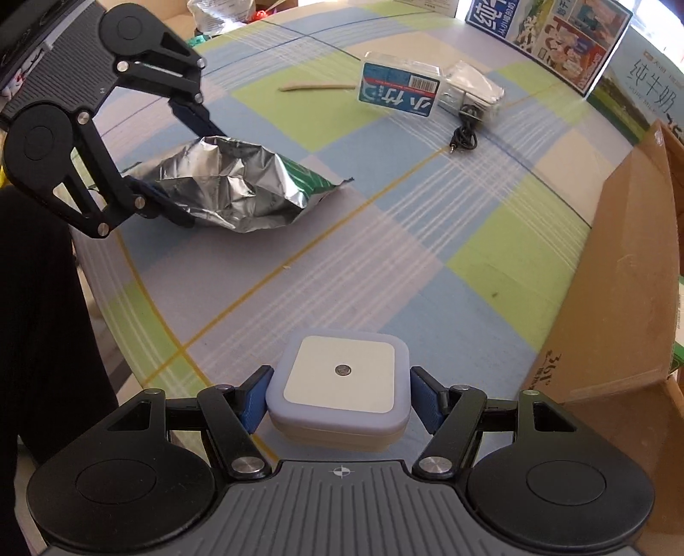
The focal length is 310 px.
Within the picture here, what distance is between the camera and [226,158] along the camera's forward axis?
6.36 inches

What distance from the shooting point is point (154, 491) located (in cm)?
4.4

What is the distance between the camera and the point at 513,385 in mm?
189

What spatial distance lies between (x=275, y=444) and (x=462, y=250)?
0.597ft

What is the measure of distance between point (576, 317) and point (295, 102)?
31.0cm

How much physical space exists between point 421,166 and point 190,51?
0.202m

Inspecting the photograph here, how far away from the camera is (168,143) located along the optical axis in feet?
0.815

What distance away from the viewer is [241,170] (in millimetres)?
163

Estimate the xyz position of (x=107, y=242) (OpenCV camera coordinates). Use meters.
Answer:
(-0.187, -0.044, 0.207)

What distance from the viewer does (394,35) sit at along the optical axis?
1.177ft

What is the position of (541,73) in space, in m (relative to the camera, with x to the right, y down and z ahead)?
(0.346, -0.384, 0.368)

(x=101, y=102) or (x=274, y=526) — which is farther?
(x=101, y=102)

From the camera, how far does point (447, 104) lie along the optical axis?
0.289 metres

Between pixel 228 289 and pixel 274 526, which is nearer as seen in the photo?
pixel 274 526

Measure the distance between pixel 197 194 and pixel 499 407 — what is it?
6.88 inches

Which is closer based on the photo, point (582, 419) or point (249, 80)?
point (582, 419)

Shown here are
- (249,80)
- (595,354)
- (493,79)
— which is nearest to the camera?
(595,354)

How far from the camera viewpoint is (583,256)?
8.97 inches

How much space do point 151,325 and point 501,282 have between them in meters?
0.248

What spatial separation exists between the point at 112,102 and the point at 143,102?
0.206ft

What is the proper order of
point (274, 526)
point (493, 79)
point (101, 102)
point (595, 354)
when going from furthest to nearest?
point (493, 79)
point (595, 354)
point (101, 102)
point (274, 526)

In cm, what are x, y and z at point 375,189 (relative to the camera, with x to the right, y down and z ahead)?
(2.8, -8.4, 24.0)

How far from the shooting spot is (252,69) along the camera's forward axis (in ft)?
0.992
